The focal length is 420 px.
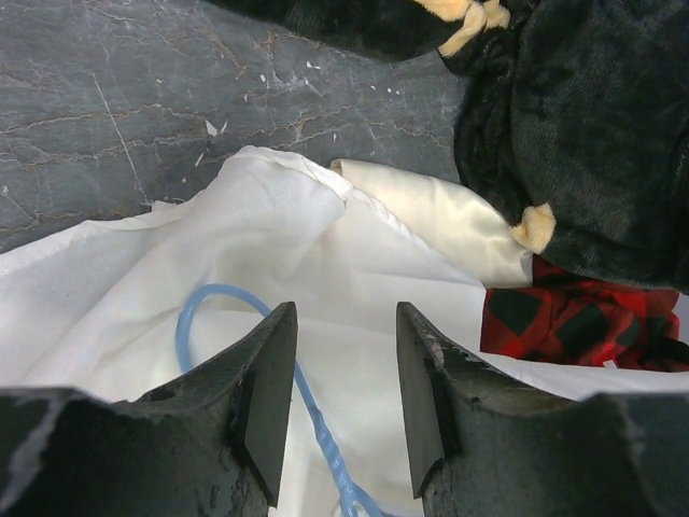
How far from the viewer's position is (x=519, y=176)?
0.999ft

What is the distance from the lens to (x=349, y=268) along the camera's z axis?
231mm

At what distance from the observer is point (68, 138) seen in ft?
0.598

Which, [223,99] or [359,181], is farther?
[359,181]

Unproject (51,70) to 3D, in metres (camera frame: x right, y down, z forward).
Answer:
(-0.128, -0.080, 0.177)

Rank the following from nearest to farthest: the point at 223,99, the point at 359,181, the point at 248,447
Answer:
the point at 248,447, the point at 223,99, the point at 359,181

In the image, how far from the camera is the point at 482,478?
0.193ft

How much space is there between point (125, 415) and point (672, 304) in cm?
45.2

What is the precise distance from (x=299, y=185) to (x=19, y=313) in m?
0.130

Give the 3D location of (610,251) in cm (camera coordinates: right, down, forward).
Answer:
(18.4, -0.4, 29.5)

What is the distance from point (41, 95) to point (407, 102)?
0.682ft

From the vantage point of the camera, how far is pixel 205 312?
0.565ft

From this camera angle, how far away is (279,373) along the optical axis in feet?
0.365

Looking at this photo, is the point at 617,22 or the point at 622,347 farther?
the point at 622,347

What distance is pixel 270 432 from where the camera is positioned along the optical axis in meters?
0.100

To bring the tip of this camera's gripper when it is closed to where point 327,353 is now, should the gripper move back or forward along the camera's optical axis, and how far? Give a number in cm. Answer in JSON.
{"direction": "forward", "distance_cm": 5.4}

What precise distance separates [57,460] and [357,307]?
0.195 meters

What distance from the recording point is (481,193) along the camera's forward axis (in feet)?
1.035

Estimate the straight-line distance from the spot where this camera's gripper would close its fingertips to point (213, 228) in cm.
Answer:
6.0

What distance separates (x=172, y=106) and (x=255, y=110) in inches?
1.70

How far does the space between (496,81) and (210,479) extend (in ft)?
1.013

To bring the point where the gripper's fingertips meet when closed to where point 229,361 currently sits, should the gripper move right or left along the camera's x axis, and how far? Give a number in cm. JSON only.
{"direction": "left", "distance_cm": 2.5}

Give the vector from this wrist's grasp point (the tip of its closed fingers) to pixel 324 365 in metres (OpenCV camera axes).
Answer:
(-0.010, 0.032, 0.052)

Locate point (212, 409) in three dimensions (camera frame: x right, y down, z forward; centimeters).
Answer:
(-2.1, 2.3, 6.3)

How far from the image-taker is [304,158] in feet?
0.584

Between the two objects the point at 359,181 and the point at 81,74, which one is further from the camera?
the point at 359,181

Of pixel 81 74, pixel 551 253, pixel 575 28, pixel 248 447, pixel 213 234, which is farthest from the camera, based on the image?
pixel 551 253
